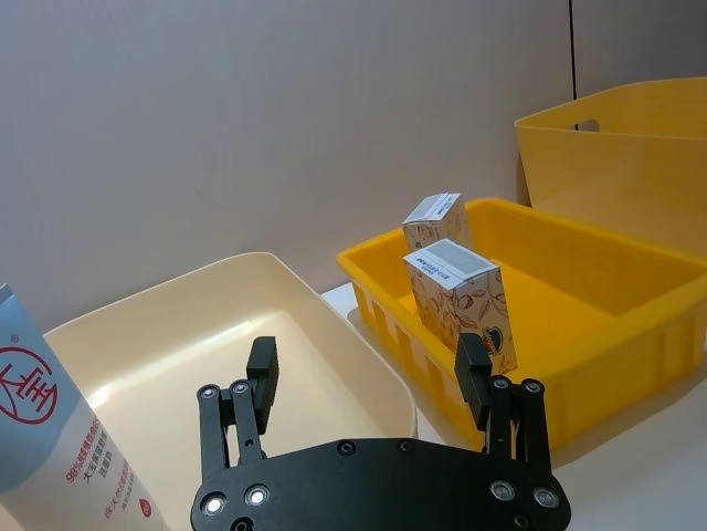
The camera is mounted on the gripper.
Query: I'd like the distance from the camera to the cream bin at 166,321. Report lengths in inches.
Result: about 17.6 inches
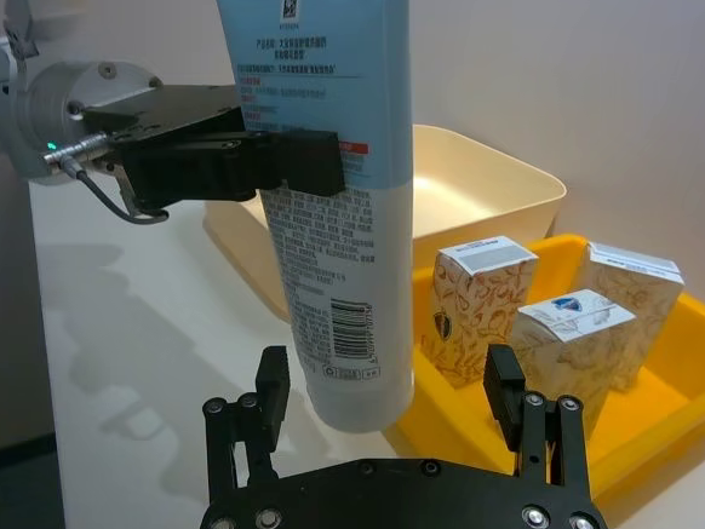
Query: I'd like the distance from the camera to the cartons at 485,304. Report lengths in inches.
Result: about 12.3 inches
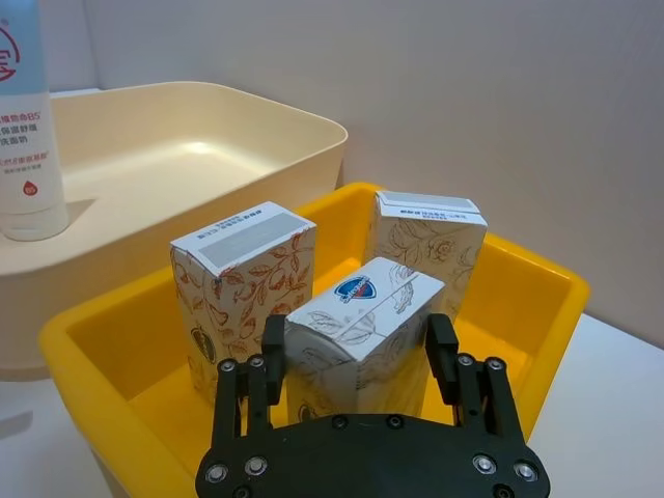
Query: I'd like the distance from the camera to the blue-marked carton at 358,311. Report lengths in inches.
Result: about 6.2 inches
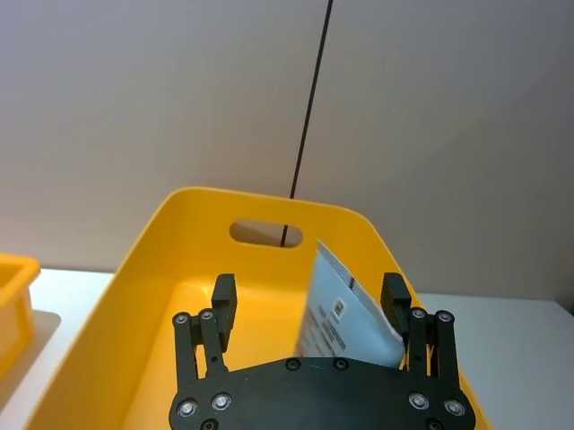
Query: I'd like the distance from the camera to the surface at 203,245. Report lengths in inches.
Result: about 15.0 inches
